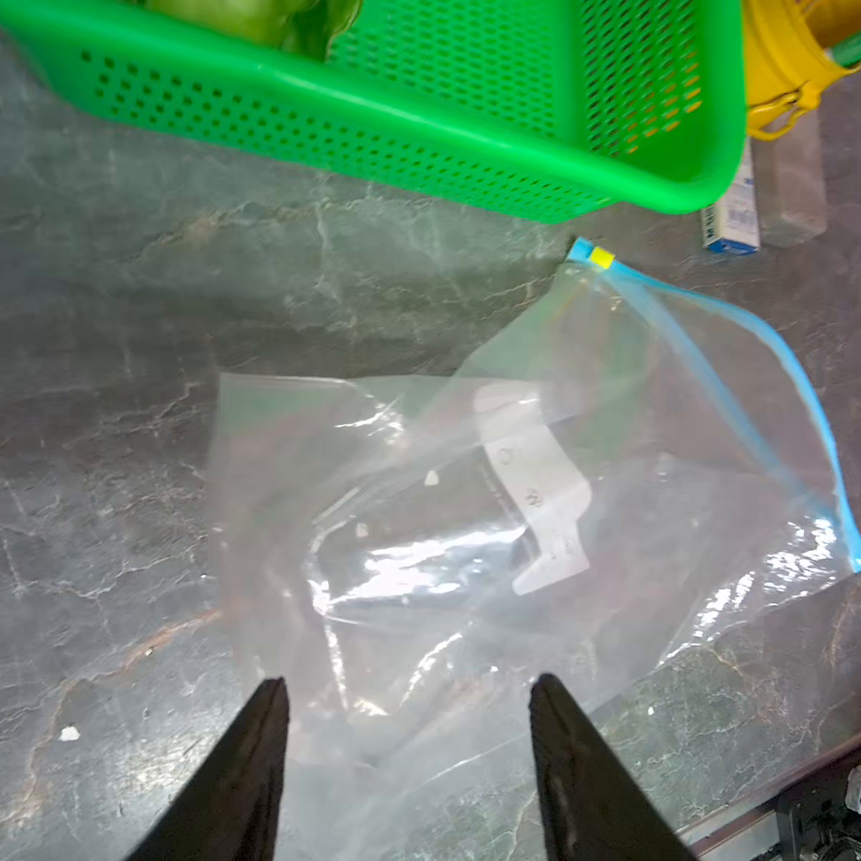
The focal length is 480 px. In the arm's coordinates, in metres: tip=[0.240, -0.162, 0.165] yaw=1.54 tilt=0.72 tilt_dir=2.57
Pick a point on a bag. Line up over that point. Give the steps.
Bag: at (554, 509)
Where the gripper would land: (278, 579)
Gap right in the picture ≈ 0.169 m
Gap up in the picture ≈ 0.029 m
Picture right, in the arm's axes = (cos(yaw), sin(yaw)) = (cos(1.54), sin(1.54)) = (0.031, 1.000)
Picture up, in the arm's axes = (-sin(yaw), cos(yaw)) = (-1.000, 0.031)
Move = gap right × picture right + gap up × picture up = 0.169 × (0.031, 1.000) + 0.029 × (-1.000, 0.031) = (-0.024, 0.170) m
Target = tip + move = (0.240, -0.162) + (-0.024, 0.170) = (0.216, 0.008) m
Distance to move = √((-0.024)² + 0.170²) = 0.172 m
Already lined up (within 0.02 m)? 0.172 ≥ 0.02, so no
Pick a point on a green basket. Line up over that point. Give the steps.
Green basket: at (531, 109)
Where the gripper would land: (278, 579)
Gap right in the picture ≈ 0.153 m
Gap up in the picture ≈ 0.277 m
Picture right, in the arm's axes = (cos(yaw), sin(yaw)) = (cos(1.54), sin(1.54)) = (0.031, 1.000)
Picture up, in the arm's axes = (-sin(yaw), cos(yaw)) = (-1.000, 0.031)
Move = gap right × picture right + gap up × picture up = 0.153 × (0.031, 1.000) + 0.277 × (-1.000, 0.031) = (-0.272, 0.162) m
Target = tip + move = (0.240, -0.162) + (-0.272, 0.162) = (-0.032, 0.000) m
Distance to move = √((-0.272)² + 0.162²) = 0.317 m
Already lined up (within 0.02 m)? 0.317 ≥ 0.02, so no
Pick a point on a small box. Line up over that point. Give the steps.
Small box: at (727, 219)
Where the gripper would land: (278, 579)
Gap right in the picture ≈ 0.332 m
Gap up in the picture ≈ 0.238 m
Picture right, in the arm's axes = (cos(yaw), sin(yaw)) = (cos(1.54), sin(1.54)) = (0.031, 1.000)
Picture up, in the arm's axes = (-sin(yaw), cos(yaw)) = (-1.000, 0.031)
Move = gap right × picture right + gap up × picture up = 0.332 × (0.031, 1.000) + 0.238 × (-1.000, 0.031) = (-0.228, 0.339) m
Target = tip + move = (0.240, -0.162) + (-0.228, 0.339) = (0.012, 0.177) m
Distance to move = √((-0.228)² + 0.339²) = 0.409 m
Already lined up (within 0.02 m)? 0.409 ≥ 0.02, so no
